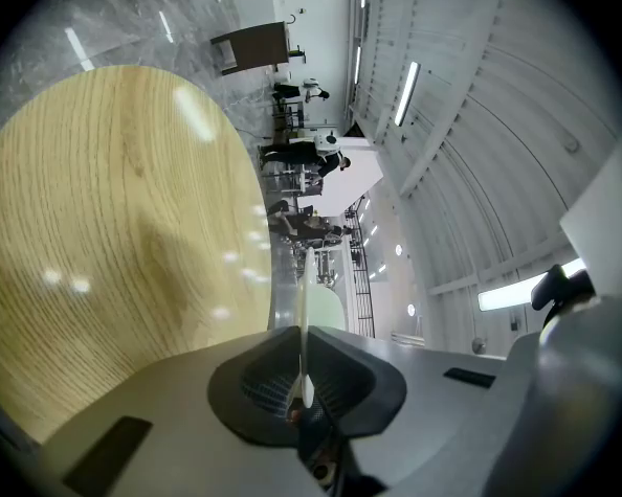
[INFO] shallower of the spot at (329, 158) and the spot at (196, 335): spot at (196, 335)
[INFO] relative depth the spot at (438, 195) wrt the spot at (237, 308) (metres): 1.7
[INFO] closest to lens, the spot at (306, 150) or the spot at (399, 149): spot at (306, 150)
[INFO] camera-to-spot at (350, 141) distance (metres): 3.8
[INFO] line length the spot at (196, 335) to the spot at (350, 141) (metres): 4.9
